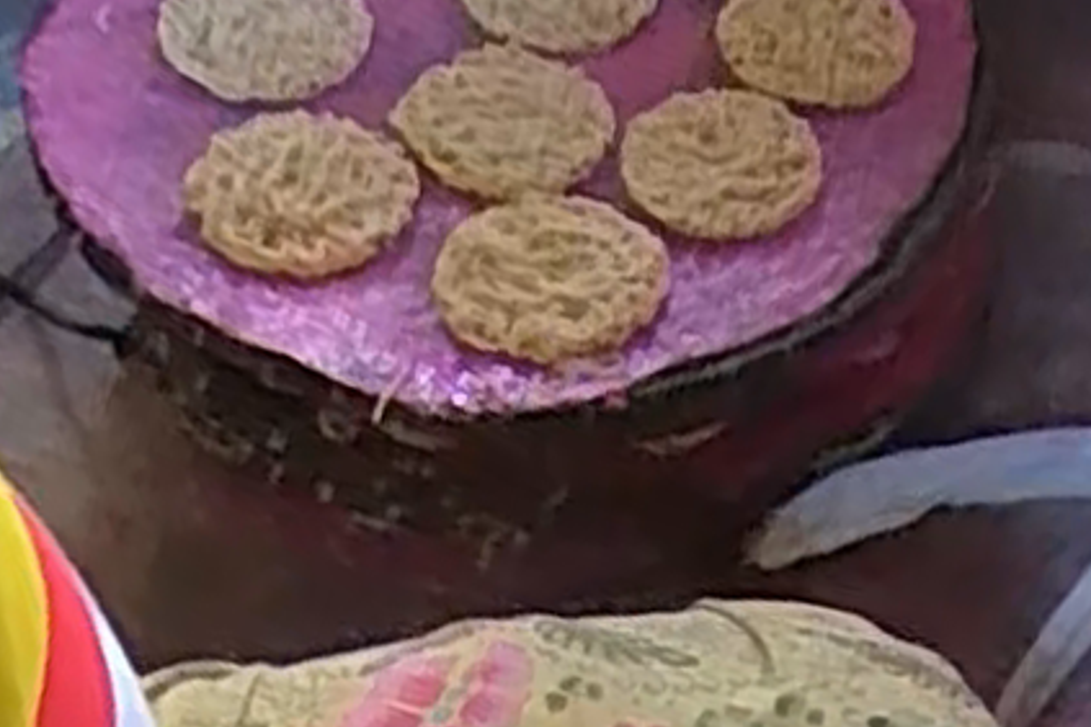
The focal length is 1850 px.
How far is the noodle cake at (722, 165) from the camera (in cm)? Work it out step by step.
Edge pixels: (619, 165), (823, 165)
Physical span ~ 7.5 cm
Span in pixels = 823 - 619 = 204 px
Distance = focal length * physical span / span in pixels = 1850 * 7.5 / 204 = 68.0 cm
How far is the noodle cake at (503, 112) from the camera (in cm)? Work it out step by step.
Edge pixels: (388, 121), (616, 121)
Physical span ~ 8.5 cm
Span in pixels = 616 - 388 = 228 px
Distance = focal length * physical span / span in pixels = 1850 * 8.5 / 228 = 69.0 cm
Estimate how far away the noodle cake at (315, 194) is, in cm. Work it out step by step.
Edge pixels: (182, 194), (420, 194)
Physical span ~ 8.4 cm
Span in pixels = 420 - 182 = 238 px
Distance = focal length * physical span / span in pixels = 1850 * 8.4 / 238 = 65.3 cm
